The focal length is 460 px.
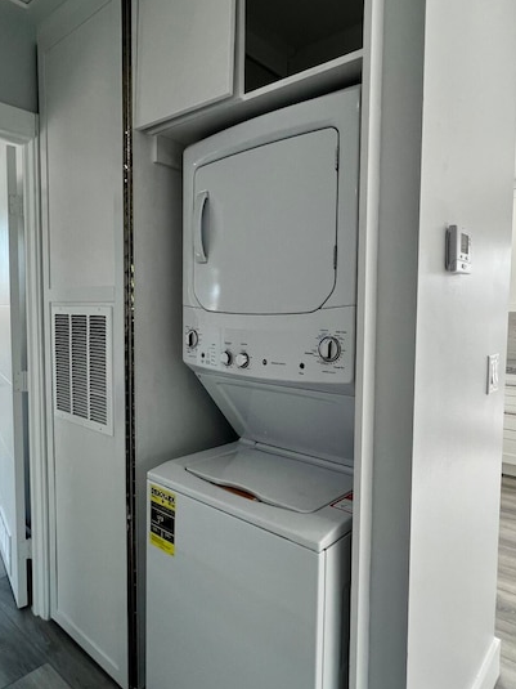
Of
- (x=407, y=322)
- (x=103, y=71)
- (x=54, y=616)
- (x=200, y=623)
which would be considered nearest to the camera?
(x=407, y=322)

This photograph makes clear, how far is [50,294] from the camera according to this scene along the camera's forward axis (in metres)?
1.90

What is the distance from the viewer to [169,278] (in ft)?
5.36

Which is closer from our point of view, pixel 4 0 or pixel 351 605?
pixel 351 605

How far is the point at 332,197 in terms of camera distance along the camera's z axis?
3.38 ft

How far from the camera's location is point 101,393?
1.65 metres

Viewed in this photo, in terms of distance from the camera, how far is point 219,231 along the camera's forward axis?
132 centimetres

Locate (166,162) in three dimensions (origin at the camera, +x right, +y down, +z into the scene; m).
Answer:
(-0.30, -0.62, 1.58)

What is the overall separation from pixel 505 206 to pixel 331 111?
32.9 inches

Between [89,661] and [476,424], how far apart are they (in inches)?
66.8

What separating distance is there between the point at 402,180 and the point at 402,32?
31 centimetres

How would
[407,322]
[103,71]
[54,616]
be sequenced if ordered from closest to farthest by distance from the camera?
[407,322]
[103,71]
[54,616]

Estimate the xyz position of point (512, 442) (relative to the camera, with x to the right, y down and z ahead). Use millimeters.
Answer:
(2071, 789, 3533)

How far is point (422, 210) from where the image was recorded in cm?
93

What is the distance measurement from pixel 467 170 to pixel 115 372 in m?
1.25

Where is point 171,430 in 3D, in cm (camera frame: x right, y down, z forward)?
(-30, 30, 166)

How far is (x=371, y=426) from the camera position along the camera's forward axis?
1007mm

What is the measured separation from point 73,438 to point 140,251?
2.60ft

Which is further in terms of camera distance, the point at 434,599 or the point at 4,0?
the point at 4,0

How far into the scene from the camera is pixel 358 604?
101cm

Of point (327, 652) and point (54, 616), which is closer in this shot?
point (327, 652)

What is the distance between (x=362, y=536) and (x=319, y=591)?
0.48ft

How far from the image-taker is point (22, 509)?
2.08 meters
